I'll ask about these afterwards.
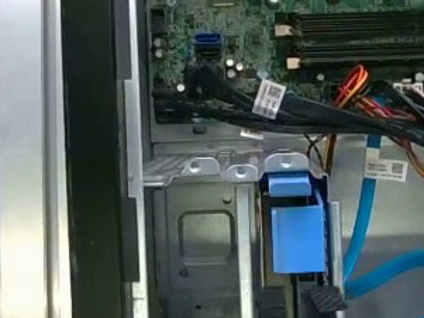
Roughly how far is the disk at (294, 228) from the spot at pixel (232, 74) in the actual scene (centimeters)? Approximately 15.1 centimeters
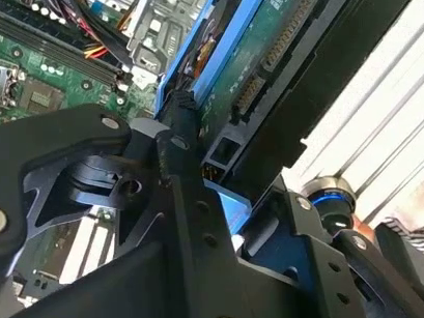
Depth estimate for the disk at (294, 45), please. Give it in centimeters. Approximately 10.7 centimeters
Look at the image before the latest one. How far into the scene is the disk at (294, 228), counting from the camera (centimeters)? Approximately 22.5 centimeters
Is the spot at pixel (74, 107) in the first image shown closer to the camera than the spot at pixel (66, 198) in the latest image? No
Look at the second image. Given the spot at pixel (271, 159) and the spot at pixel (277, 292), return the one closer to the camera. The spot at pixel (277, 292)
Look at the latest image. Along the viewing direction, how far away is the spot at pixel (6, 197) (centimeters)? Approximately 6.9 centimeters
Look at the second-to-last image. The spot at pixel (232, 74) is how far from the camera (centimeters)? Approximately 35.1 centimeters
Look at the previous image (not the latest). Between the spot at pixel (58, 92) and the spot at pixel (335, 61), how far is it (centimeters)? Approximately 18.8 centimeters
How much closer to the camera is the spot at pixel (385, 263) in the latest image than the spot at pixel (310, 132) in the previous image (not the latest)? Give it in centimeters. 17.9 centimeters
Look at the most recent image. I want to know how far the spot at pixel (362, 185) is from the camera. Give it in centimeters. Approximately 52.5 centimeters
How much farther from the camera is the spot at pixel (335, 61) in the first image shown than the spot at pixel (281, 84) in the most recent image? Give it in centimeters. 22.8 centimeters
